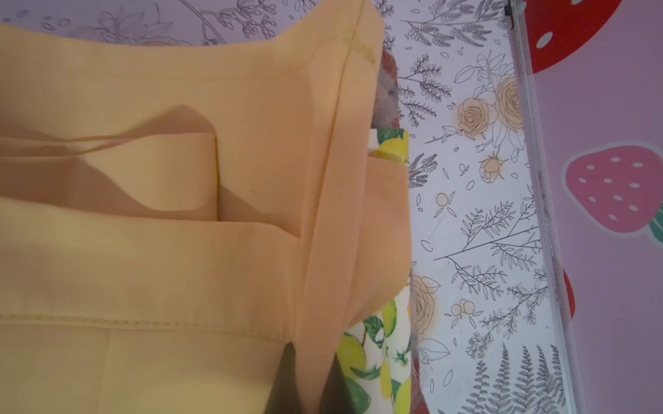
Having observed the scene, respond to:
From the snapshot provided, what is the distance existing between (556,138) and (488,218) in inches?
4.93

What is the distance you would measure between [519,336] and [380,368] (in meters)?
0.147

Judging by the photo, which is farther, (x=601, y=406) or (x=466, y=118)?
(x=601, y=406)

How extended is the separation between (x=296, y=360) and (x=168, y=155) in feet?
0.326

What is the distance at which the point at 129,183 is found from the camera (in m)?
0.115

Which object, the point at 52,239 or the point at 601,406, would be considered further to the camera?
the point at 601,406

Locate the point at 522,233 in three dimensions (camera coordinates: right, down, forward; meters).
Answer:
(0.147, 0.019, 0.225)

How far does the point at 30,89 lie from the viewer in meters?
0.120

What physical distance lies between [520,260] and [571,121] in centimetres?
13.2

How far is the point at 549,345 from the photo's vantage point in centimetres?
22.8

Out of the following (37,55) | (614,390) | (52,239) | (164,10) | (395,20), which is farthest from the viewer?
(614,390)

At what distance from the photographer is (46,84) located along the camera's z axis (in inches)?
4.80

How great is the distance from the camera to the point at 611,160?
235mm

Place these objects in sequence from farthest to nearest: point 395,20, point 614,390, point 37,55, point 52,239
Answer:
point 614,390 → point 395,20 → point 37,55 → point 52,239

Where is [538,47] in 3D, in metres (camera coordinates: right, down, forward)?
(0.196, -0.143, 0.275)

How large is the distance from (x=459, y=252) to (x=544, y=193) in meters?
0.147

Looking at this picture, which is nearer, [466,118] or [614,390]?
[466,118]

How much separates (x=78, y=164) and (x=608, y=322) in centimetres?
39.2

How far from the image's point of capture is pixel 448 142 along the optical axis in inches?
8.30

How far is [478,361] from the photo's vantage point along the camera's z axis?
21.2cm

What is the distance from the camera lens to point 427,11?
0.687 feet

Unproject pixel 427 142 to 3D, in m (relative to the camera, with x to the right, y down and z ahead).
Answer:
(0.069, -0.044, 0.206)

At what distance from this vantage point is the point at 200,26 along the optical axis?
16.9 cm
